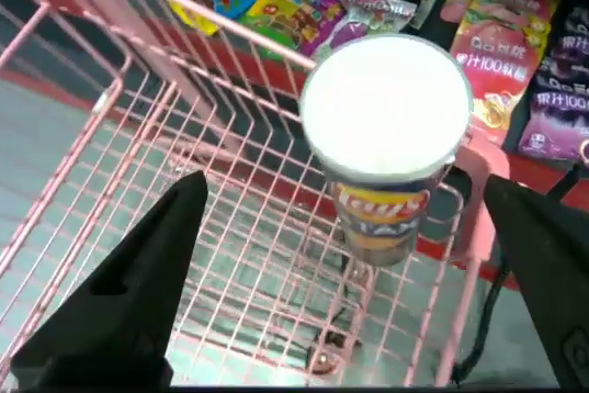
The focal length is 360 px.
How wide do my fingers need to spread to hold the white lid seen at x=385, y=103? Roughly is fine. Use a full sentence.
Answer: Edge to edge, the white lid seen at x=385, y=103 spans 3 inches.
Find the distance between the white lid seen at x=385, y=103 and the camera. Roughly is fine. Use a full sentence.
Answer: The image puts the white lid seen at x=385, y=103 at a depth of 6 inches.
